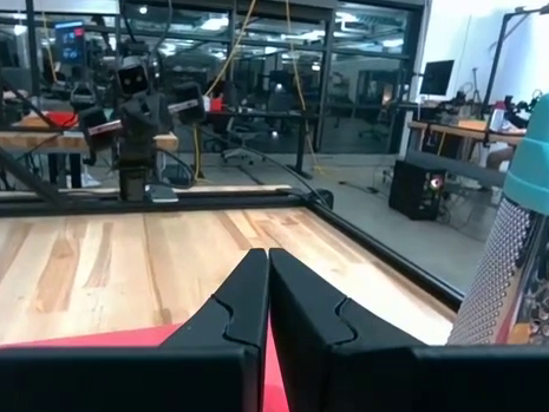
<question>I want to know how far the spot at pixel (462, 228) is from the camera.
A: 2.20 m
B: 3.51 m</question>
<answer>B</answer>
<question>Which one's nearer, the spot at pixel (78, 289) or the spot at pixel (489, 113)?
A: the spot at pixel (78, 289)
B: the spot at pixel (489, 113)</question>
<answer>A</answer>
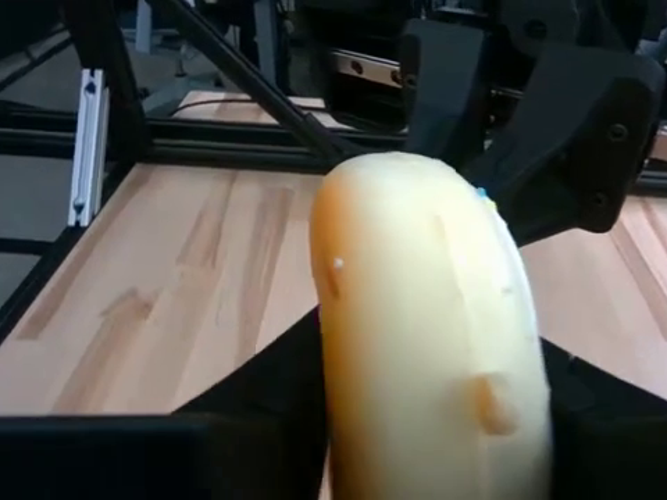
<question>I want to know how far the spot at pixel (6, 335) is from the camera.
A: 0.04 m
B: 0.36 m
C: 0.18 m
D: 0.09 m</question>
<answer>B</answer>
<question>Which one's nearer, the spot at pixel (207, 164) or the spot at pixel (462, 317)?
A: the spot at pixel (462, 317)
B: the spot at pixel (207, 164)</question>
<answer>A</answer>
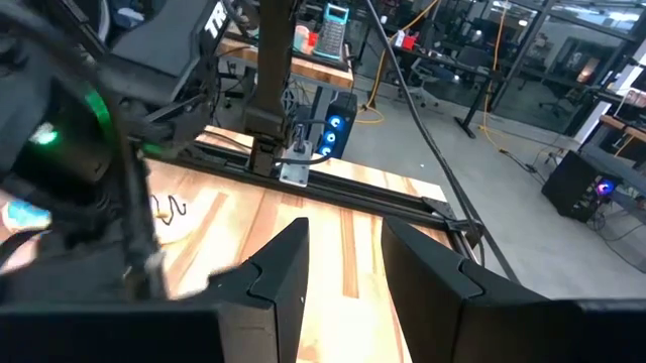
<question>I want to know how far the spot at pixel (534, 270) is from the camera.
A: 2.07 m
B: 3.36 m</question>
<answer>A</answer>
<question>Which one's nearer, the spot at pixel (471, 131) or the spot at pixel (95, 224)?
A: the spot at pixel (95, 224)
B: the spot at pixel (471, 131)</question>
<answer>A</answer>
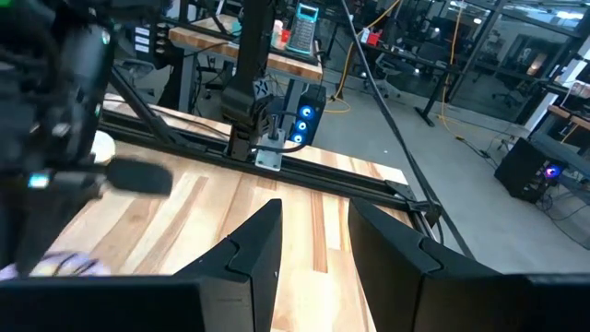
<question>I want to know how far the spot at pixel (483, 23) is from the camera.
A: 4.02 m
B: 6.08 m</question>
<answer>A</answer>
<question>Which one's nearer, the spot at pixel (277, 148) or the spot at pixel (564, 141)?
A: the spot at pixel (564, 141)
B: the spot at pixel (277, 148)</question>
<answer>B</answer>
